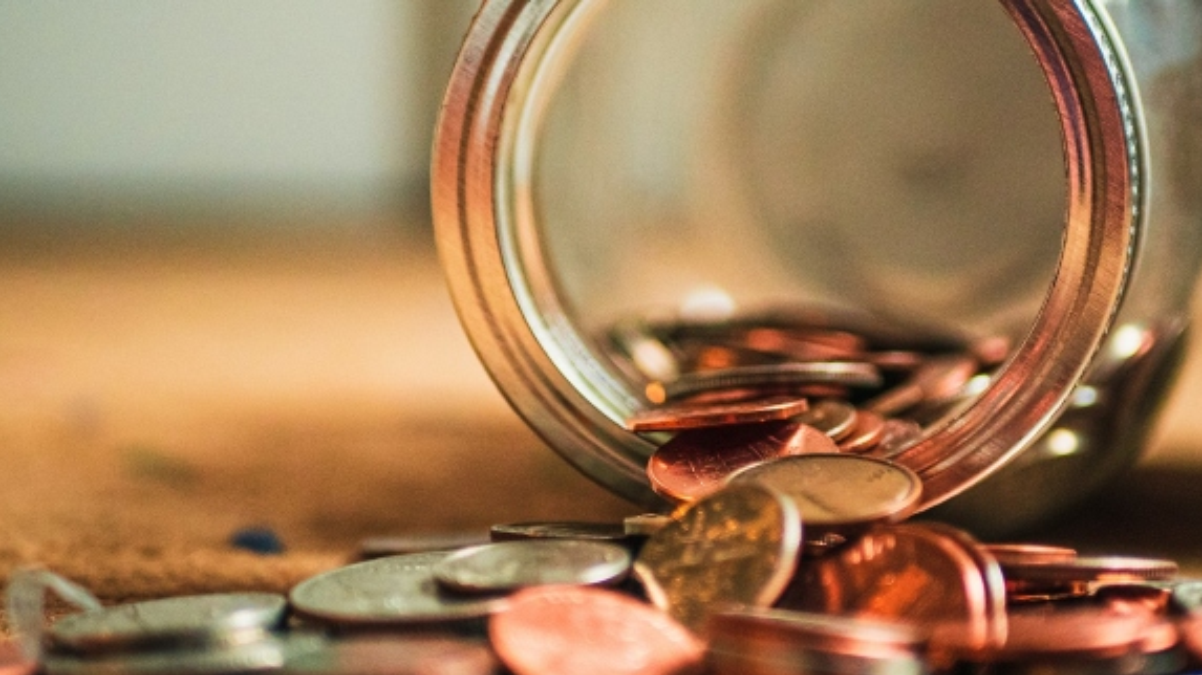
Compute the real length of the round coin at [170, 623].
21 millimeters
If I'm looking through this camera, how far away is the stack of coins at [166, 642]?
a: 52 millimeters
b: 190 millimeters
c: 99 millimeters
b
